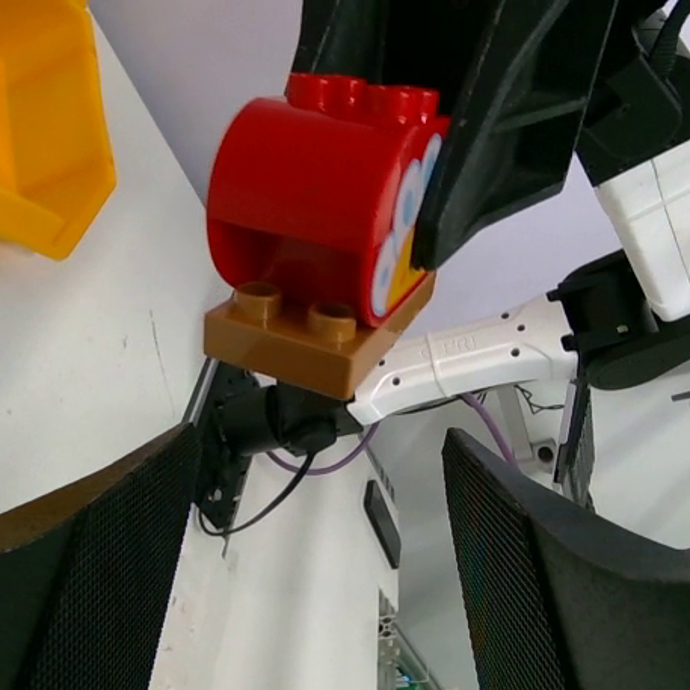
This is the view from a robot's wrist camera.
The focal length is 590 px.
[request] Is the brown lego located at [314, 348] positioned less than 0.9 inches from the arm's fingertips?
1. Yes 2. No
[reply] 2
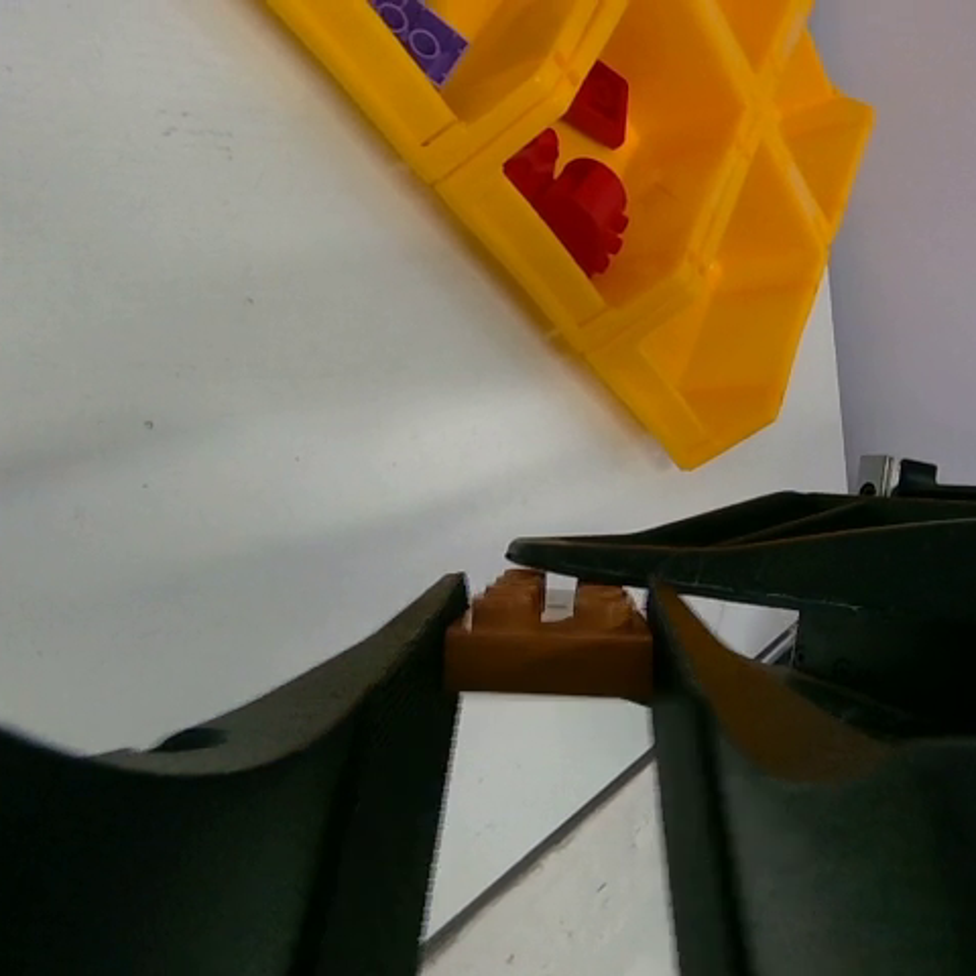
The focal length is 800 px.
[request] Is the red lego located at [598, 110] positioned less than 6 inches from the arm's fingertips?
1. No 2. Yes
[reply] 1
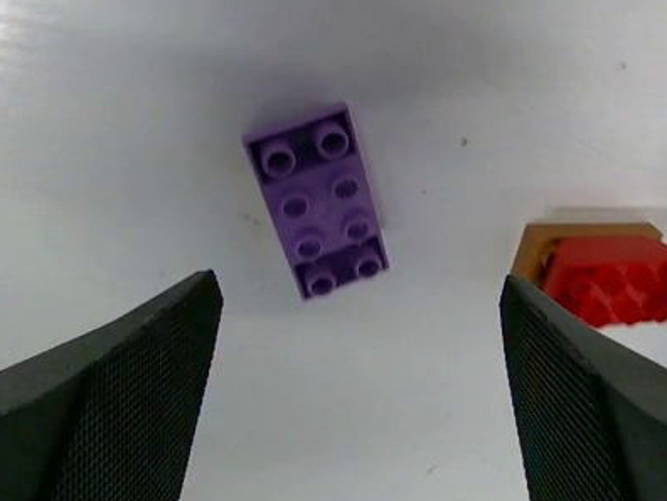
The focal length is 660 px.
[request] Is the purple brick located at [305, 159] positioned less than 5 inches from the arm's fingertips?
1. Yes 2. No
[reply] 1
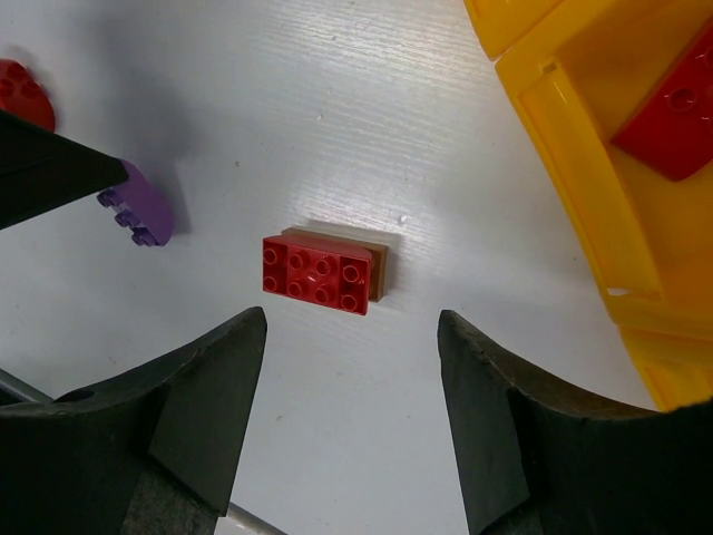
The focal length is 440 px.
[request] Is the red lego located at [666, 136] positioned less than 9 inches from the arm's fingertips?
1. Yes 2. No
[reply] 1
